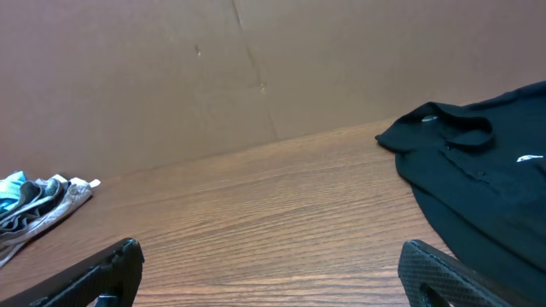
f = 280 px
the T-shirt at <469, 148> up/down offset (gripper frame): Down 82 mm.
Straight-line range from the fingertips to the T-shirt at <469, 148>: 398 mm.
